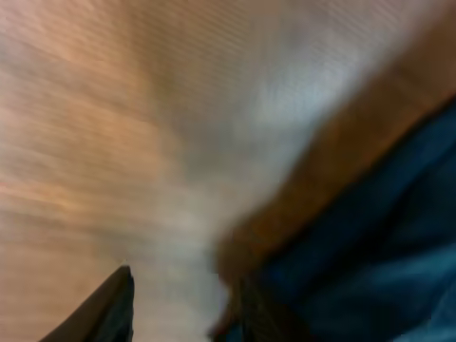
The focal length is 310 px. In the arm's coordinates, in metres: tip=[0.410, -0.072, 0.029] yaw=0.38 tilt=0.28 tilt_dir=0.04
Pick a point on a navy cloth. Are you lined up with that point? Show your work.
Navy cloth: pixel (381, 275)
Where the gripper would land: (161, 202)
Error right in the image ≈ 0.122 m
Error up in the image ≈ -0.062 m
Image right, in the arm's axes = (cos(yaw), sin(yaw)) = (cos(0.38), sin(0.38)) = (0.929, 0.371)
Image up, in the arm's axes = (-sin(yaw), cos(yaw)) = (-0.371, 0.929)
Move = error right · image right + error up · image up = 0.122 · (0.929, 0.371) + (-0.062) · (-0.371, 0.929) = (0.136, -0.012) m
Goal = tip + move = (0.410, -0.072) + (0.136, -0.012) = (0.546, -0.084) m
Length of the move = √(0.136² + (-0.012)²) = 0.137 m
Lined up (within 0.02 m)? 0.137 ≥ 0.02, so no
